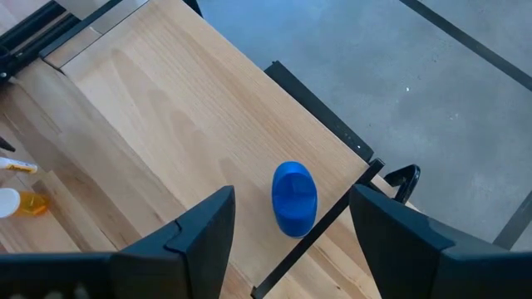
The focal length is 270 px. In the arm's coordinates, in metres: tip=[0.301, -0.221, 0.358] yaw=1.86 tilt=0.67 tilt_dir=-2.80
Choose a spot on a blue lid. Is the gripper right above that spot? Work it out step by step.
Blue lid: at (294, 193)
Spot straight below the gripper: (289, 216)
Error right in the image ≈ 0.005 m
Error up in the image ≈ 0.019 m
Image right, in the arm's axes = (cos(yaw), sin(yaw)) = (cos(1.86), sin(1.86)) = (-0.285, 0.958)
Image up, in the arm's axes = (-sin(yaw), cos(yaw)) = (-0.958, -0.285)
Move = error right × image right + error up × image up = 0.005 × (-0.285, 0.958) + 0.019 × (-0.958, -0.285) = (-0.020, -0.001) m
Goal = tip + move = (0.301, -0.221) + (-0.020, -0.001) = (0.281, -0.222) m
Distance to move = √((-0.020)² + (-0.001)²) = 0.02002 m
Lined up (within 0.02 m)? 0.02002 ≥ 0.02, so no
